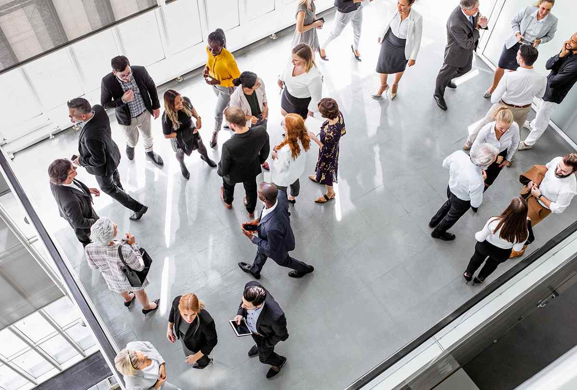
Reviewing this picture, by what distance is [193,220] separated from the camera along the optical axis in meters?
6.35

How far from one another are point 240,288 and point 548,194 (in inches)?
144

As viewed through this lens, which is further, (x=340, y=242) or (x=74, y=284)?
(x=340, y=242)

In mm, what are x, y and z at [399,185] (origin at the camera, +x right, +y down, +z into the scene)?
(1519, -132, 6656)

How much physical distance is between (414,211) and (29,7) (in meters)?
5.37

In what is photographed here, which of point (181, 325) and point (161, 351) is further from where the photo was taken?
point (161, 351)

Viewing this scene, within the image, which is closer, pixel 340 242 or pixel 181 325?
pixel 181 325

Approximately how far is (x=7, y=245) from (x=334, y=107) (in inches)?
184

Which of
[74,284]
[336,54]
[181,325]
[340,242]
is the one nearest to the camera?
[181,325]

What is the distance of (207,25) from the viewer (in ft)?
25.1

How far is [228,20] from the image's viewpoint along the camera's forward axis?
7.82 m

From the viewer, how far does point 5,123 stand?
664 cm

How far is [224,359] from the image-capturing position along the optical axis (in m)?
5.30

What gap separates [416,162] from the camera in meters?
6.88

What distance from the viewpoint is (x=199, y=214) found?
21.0ft

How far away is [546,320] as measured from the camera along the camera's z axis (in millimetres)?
6641

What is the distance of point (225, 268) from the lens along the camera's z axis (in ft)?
19.5

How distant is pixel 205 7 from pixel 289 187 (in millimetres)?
3224

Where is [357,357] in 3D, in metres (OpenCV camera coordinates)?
(0.75, 1.78, 5.33)

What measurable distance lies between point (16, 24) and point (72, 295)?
11.0ft

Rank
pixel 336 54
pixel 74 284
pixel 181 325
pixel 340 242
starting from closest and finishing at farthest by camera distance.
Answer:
1. pixel 181 325
2. pixel 74 284
3. pixel 340 242
4. pixel 336 54

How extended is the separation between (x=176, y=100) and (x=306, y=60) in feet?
5.21

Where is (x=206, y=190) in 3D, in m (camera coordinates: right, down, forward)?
(-1.11, -0.06, 6.63)
